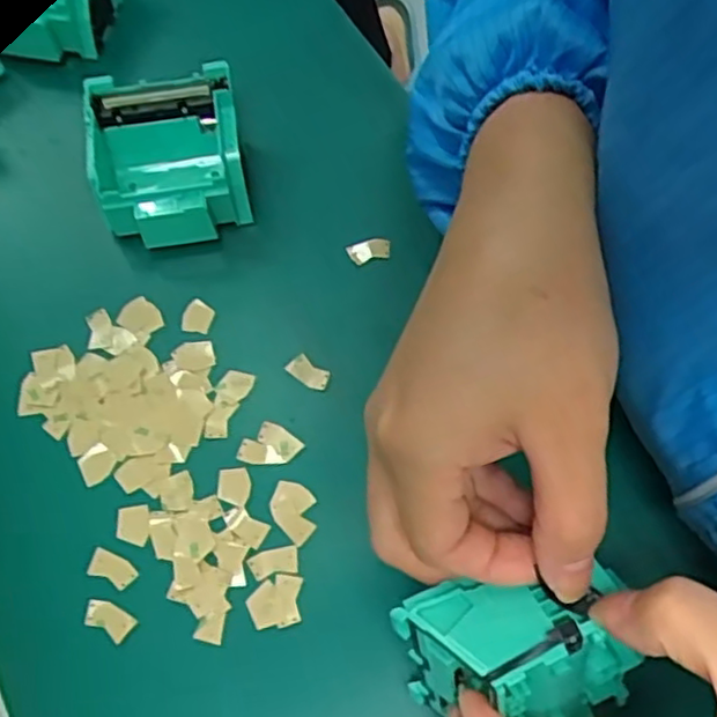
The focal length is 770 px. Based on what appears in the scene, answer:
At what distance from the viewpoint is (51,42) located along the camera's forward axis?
0.41 metres

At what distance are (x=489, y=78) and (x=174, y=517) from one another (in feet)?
0.72

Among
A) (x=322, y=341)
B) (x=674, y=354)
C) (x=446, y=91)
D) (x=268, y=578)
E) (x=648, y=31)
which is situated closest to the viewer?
(x=648, y=31)

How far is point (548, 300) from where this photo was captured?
8.59 inches

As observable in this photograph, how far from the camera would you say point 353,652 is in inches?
12.27

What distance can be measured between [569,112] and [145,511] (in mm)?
233

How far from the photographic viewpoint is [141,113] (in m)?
0.37

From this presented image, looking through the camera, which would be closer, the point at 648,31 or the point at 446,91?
the point at 648,31

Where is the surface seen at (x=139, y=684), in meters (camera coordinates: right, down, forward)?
(-0.088, 0.130, 0.308)

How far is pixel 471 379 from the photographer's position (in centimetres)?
21.7

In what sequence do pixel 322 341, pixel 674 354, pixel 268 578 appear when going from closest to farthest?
1. pixel 674 354
2. pixel 268 578
3. pixel 322 341

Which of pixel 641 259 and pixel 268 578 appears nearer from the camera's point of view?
pixel 641 259

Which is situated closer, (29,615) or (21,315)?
(29,615)

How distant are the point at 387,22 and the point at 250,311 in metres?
0.74

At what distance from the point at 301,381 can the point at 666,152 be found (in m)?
0.19

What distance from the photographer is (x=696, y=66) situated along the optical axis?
214 mm

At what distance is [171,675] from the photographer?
1.013 ft

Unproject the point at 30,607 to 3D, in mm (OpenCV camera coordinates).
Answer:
(-135, 103, 317)

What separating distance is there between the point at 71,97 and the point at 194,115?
3.17 inches

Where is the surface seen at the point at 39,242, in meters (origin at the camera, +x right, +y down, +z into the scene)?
(-0.162, -0.059, 0.391)

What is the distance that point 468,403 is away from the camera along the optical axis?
0.22 metres

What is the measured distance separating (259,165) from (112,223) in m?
0.08

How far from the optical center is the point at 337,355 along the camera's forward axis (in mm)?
358
